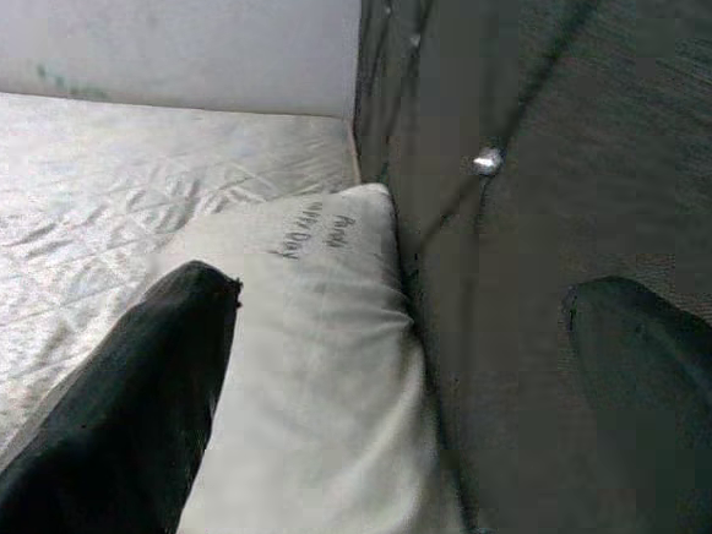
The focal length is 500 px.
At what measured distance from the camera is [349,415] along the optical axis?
0.330 meters

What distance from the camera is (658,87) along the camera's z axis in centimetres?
15.7

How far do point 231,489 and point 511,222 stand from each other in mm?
216

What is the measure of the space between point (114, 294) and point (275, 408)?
0.448m

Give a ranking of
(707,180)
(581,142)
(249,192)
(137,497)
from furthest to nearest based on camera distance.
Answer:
(249,192) → (581,142) → (707,180) → (137,497)

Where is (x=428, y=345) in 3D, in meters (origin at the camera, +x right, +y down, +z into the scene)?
(0.060, 0.065, 0.409)

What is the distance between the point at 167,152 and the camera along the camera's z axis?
106.6 cm

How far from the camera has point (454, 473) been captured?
31.8 cm

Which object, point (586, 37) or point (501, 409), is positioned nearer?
point (586, 37)

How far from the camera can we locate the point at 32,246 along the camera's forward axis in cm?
75.1

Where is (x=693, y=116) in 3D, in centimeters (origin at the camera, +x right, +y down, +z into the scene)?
(9.7, -4.3, 14.2)

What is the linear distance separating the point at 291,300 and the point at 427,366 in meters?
0.124

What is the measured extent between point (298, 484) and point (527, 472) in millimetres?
130

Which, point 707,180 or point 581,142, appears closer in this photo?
point 707,180

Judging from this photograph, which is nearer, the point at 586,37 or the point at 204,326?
the point at 204,326

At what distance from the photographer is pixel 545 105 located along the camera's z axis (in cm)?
23.0

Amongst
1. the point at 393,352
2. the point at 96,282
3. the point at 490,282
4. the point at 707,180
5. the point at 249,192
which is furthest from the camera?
the point at 249,192

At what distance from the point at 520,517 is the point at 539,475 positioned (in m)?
0.032

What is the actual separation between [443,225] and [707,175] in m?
0.256

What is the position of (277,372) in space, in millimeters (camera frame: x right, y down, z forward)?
(-55, 74, 349)

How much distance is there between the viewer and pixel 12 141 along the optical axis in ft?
3.473

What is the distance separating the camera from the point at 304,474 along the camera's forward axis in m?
0.292

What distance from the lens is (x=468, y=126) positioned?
0.335 meters
